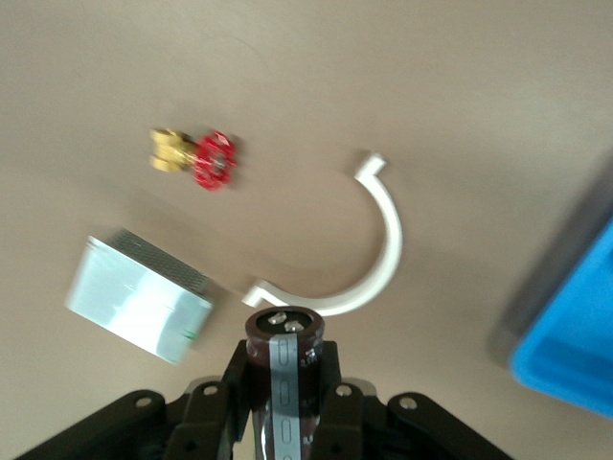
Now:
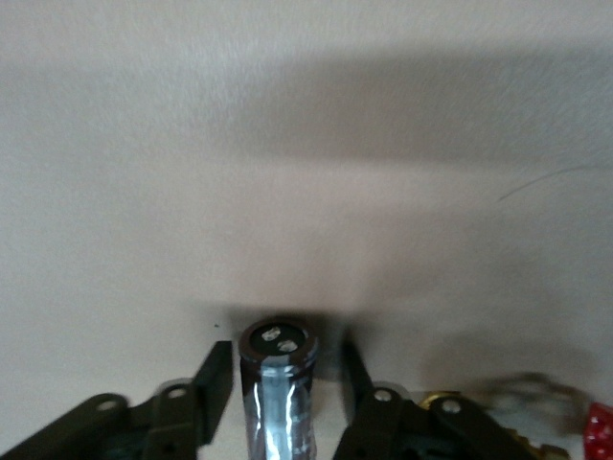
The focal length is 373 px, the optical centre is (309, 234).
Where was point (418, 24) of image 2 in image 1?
out of view
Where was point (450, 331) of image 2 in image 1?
[177, 98]
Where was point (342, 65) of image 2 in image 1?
out of view
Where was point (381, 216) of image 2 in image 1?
[153, 35]
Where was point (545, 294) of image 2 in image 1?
[212, 87]
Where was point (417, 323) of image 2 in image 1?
[164, 91]
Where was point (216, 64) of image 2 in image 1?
out of view
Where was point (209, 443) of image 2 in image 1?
on the gripper
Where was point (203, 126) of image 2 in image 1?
out of view
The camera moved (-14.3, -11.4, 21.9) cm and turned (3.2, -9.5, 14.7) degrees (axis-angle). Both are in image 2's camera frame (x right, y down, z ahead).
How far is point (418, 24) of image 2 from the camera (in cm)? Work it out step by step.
In image 1: out of view, so can't triangulate
Depth by eye ≈ 10.9 cm
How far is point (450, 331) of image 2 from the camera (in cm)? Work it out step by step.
In image 1: (177, 98)
Lens distortion: small
Corrected for the turn = (177, 98) rotated by (-3.2, 9.5, -14.7) degrees = (219, 155)
Parallax in x = 219 - 450 = -231 px
Pixels from centre = 219 - 309 = -90 px
Depth = (focal length · move right - pixels from centre · move ahead) / parallax = (373 · (-14.3) - (-90) · 21.9) / (-231) = (-5333.9 - (-1971)) / (-231) = -3362.9 / (-231) = 14.6 cm
